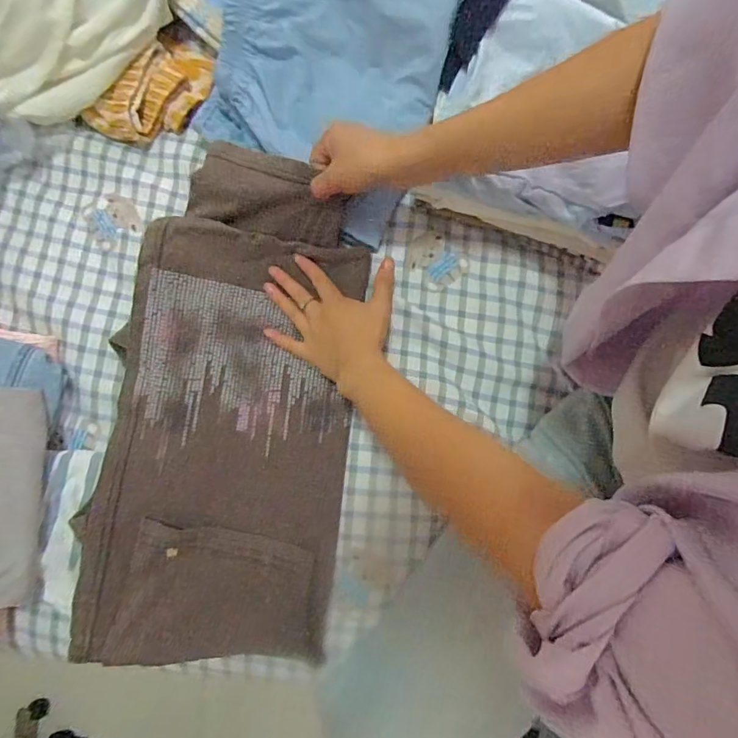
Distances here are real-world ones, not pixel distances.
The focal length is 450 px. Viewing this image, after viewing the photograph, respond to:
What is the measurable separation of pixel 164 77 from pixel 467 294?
1.191 ft

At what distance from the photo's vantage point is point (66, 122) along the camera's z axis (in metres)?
0.453

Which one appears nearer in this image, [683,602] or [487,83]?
[683,602]

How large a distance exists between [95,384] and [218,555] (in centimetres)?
19.2

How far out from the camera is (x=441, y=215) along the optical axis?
1.448ft

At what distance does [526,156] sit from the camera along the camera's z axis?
0.324 metres

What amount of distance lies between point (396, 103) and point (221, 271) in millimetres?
221

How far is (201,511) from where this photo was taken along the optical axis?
15.02 inches

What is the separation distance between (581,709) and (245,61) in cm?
51.3

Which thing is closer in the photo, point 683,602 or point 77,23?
point 683,602

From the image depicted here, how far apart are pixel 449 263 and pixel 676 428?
266 millimetres

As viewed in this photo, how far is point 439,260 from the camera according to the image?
43.4 cm

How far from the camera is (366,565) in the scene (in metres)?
0.388

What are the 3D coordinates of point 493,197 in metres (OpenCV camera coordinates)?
(0.102, -0.141, 0.373)

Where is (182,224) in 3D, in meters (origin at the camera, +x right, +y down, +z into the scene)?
(-0.169, -0.132, 0.413)

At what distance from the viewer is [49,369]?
398 mm

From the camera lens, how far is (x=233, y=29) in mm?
407

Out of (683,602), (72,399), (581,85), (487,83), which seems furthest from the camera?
(72,399)

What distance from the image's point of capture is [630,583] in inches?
6.71

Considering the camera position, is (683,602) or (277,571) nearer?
(683,602)

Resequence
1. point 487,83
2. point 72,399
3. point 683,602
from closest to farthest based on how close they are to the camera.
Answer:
point 683,602
point 487,83
point 72,399

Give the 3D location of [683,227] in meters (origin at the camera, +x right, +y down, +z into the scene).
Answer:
(0.144, -0.065, 0.209)

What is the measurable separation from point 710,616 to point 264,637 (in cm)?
32.4
